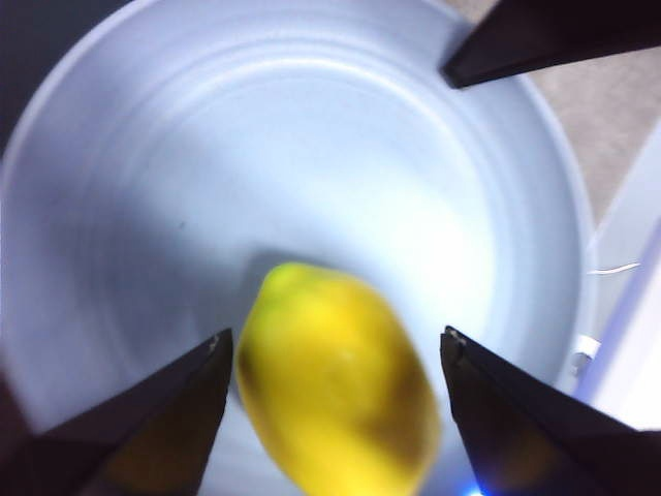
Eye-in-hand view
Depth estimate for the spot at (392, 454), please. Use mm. 130 millimeters
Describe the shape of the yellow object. It is a rounded oval with a narrower tip at one end.
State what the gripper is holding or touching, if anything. The yellow, lemon-like object is between the gripper's fingers, but it isn't clear whether they are touching it.
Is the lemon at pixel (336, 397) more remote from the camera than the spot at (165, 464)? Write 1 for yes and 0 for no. 1
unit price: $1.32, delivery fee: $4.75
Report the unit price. $1.32
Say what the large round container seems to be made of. It seems to be made of smooth plastic or metal.
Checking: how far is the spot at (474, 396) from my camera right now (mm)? 109 millimeters
